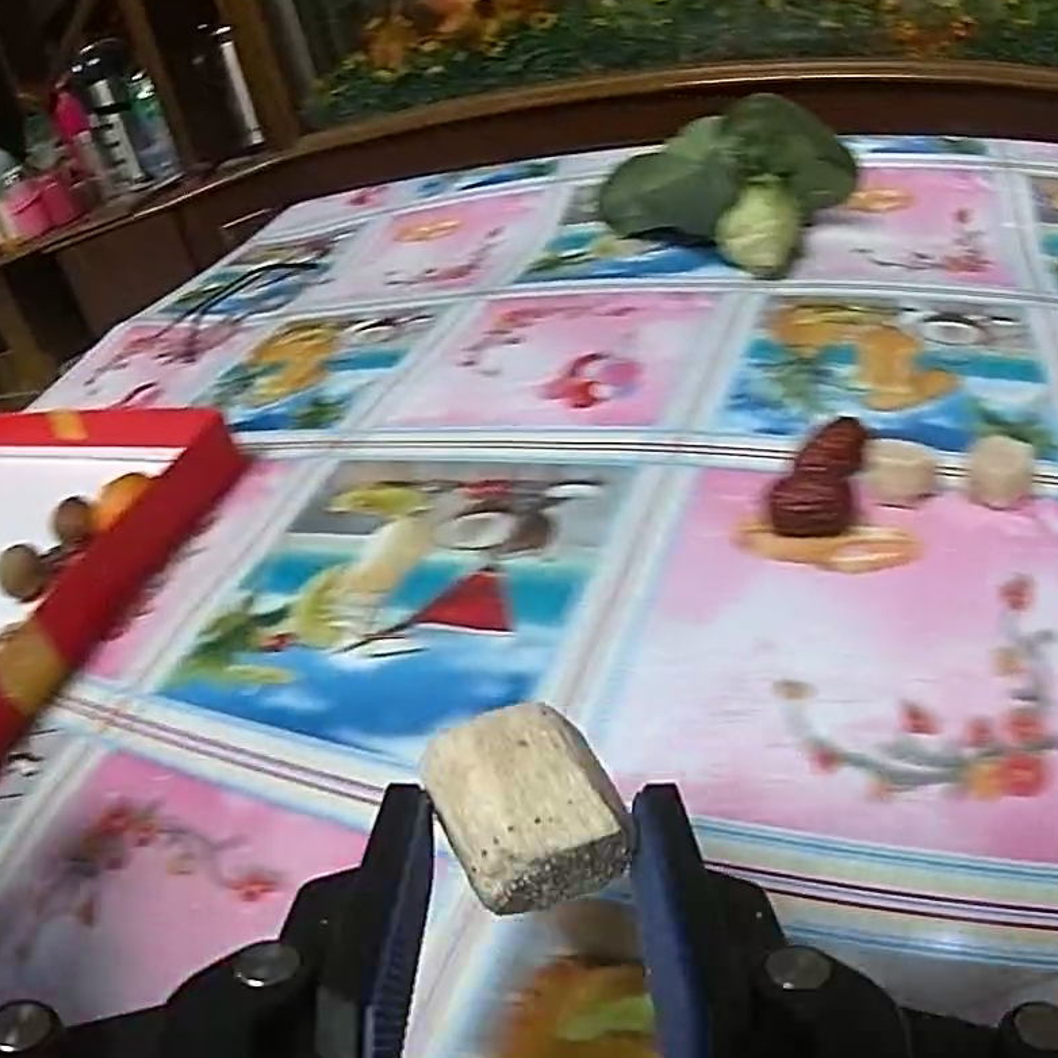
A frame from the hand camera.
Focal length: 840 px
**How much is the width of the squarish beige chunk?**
About 0.024 meters.

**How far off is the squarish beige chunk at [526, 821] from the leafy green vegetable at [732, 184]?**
About 0.352 meters.

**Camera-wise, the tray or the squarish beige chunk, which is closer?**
The squarish beige chunk.

